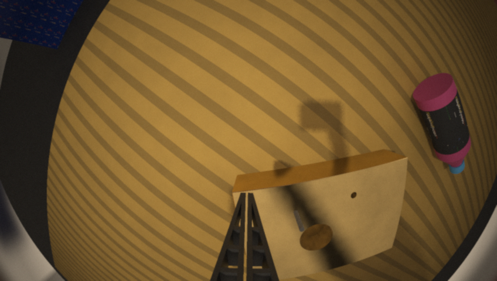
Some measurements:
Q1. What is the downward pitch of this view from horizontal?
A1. approx. 81 degrees

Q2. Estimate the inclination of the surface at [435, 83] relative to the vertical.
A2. approx. 0 degrees

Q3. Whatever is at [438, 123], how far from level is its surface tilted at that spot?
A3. approx. 70 degrees

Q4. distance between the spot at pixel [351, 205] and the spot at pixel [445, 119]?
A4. approx. 0.158 metres

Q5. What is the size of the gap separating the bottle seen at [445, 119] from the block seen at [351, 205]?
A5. approx. 0.068 metres

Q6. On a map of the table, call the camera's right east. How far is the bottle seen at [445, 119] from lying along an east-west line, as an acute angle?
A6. approx. 48 degrees

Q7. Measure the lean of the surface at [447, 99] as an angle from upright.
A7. approx. 61 degrees

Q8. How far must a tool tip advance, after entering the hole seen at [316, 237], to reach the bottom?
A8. approx. 0.025 metres

